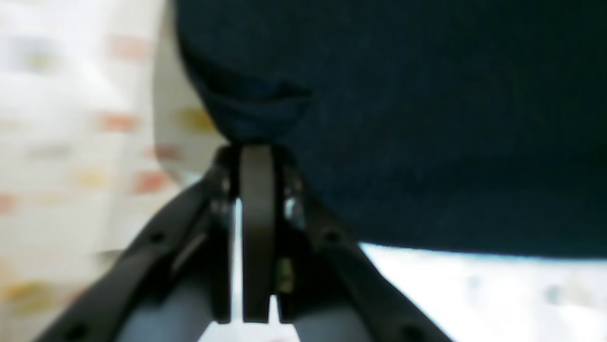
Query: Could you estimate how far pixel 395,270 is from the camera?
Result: ~0.164 m.
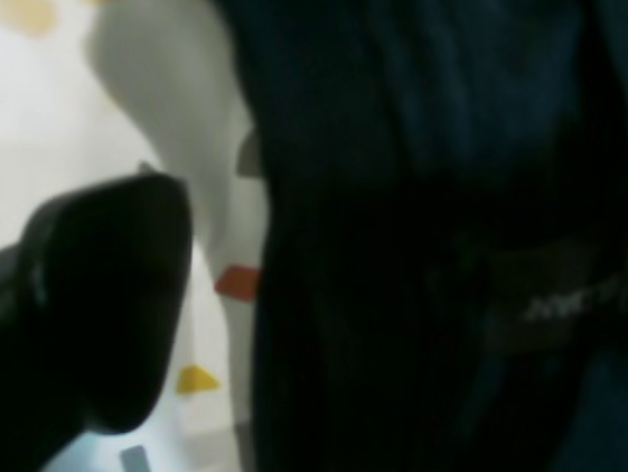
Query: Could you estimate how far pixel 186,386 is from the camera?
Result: ~0.120 m.
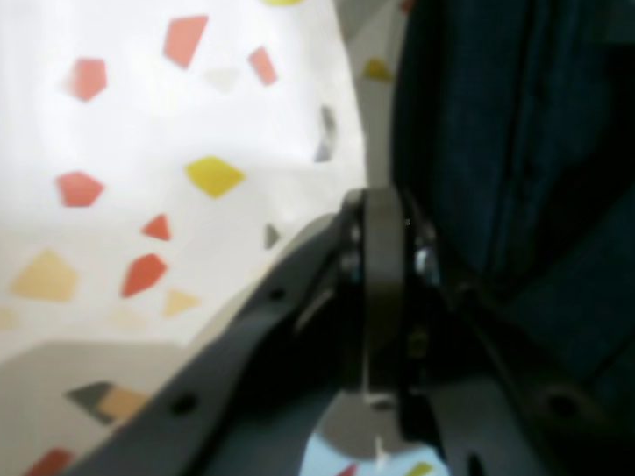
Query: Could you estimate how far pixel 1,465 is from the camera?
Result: ~0.119 m.
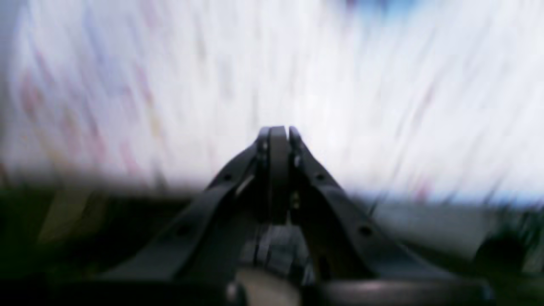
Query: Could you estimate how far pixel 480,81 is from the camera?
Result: ~0.181 m.
